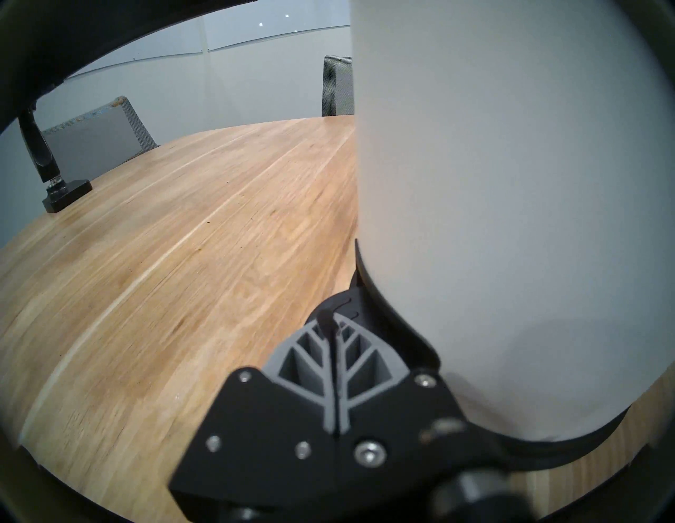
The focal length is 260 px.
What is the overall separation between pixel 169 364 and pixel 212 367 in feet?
0.09

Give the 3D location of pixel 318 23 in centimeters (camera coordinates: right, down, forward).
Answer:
(-13.5, -202.2, 195.2)

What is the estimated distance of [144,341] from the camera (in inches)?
5.65

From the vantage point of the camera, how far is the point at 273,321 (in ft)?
0.49

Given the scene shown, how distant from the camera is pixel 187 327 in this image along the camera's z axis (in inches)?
5.95

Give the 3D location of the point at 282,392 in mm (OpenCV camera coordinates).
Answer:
(-14, 38, 68)

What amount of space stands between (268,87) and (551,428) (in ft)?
9.88

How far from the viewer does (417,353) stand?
0.277ft

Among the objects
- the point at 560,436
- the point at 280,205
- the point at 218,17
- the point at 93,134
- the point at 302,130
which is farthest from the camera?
the point at 218,17

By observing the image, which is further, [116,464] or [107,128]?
[107,128]

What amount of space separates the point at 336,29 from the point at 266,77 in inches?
32.33

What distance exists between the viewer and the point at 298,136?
551 mm

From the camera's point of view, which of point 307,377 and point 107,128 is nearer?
point 307,377

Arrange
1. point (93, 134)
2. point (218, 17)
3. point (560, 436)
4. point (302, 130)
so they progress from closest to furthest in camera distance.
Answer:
point (560, 436), point (302, 130), point (93, 134), point (218, 17)

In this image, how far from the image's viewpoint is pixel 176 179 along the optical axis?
0.40 m

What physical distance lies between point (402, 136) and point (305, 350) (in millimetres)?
79

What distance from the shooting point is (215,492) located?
0.130 feet

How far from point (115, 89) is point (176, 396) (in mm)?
2622

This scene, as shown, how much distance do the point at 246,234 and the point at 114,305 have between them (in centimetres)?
12.0

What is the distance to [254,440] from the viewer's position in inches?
2.07

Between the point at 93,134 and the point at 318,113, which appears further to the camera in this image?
the point at 318,113

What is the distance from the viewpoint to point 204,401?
0.372 ft

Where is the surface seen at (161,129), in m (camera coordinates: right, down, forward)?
(-1.553, -1.134, 2.078)
